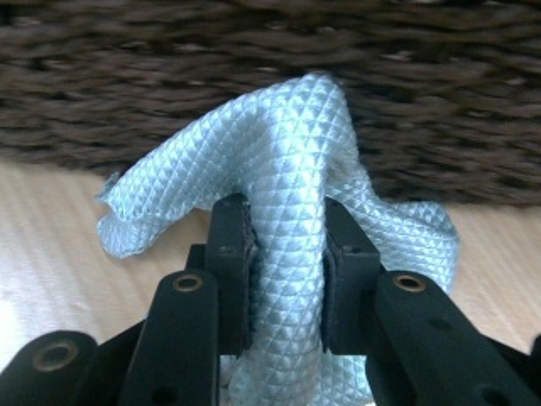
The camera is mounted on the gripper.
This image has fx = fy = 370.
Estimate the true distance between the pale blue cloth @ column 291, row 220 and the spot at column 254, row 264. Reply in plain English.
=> approx 1.3 centimeters
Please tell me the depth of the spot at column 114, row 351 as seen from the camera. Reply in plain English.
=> Approximately 6.1 centimeters.
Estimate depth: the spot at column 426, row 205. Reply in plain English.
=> Somewhere near 11.1 centimeters.
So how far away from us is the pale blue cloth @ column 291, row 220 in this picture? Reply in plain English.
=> It's roughly 7.7 centimeters from the lens.
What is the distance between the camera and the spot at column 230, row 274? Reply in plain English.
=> The camera is 7.2 centimeters from the spot at column 230, row 274.
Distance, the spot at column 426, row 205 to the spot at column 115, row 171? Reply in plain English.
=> That's roughly 10.1 centimeters.
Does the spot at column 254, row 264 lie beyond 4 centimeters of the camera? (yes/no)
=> Yes.
